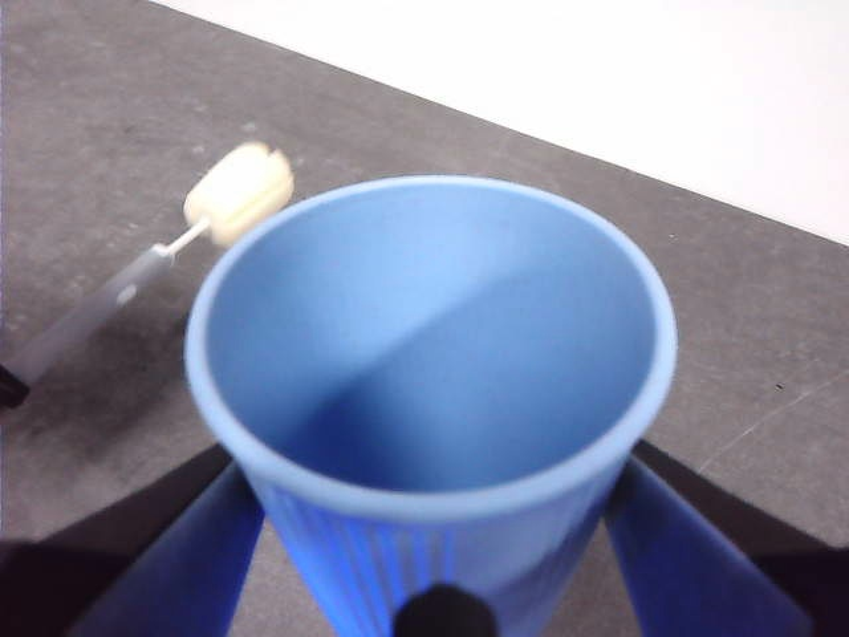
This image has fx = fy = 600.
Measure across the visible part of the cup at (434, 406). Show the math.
Actual span ≈ 5.9 cm
Opposite edges: (196, 406), (659, 406)
Apparent span = 659 - 196 = 463 px
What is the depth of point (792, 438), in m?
0.496
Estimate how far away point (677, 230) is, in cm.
68.0
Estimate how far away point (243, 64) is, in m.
0.766
